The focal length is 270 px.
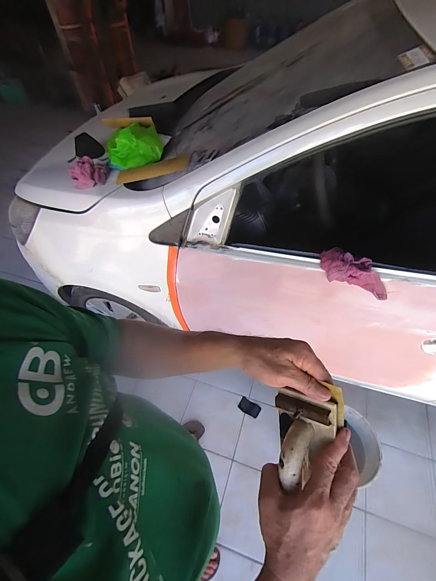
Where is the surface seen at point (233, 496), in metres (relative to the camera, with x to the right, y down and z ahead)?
(0.070, 0.906, 1.211)

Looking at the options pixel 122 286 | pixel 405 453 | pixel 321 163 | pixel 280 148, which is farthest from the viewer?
pixel 405 453

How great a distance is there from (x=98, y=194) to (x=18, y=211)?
0.490 meters

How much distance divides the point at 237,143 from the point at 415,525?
1.677m

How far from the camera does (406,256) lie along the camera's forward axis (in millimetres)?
1172

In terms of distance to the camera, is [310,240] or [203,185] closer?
[203,185]

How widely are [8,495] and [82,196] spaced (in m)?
1.019

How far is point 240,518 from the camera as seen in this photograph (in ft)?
3.739

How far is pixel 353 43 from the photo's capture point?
35.96 inches

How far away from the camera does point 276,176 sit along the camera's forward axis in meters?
1.167

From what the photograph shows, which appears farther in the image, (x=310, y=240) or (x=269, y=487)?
(x=310, y=240)

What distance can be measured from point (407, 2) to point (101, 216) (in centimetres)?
128.8

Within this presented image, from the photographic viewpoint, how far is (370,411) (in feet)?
4.769

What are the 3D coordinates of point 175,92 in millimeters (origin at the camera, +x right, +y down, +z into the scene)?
(-248, -1154, 1605)

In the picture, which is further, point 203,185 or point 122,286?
point 122,286

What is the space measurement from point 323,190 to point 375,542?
1.445 m

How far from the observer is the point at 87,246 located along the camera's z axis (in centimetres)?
109.3

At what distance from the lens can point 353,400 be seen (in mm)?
1405

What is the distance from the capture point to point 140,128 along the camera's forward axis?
1141 mm

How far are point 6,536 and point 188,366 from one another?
27.7cm

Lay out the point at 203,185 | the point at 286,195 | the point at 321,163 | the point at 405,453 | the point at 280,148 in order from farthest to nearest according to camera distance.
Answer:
1. the point at 405,453
2. the point at 286,195
3. the point at 321,163
4. the point at 203,185
5. the point at 280,148

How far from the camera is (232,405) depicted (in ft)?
4.869

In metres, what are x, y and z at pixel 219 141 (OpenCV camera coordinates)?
(0.006, -0.433, 0.801)
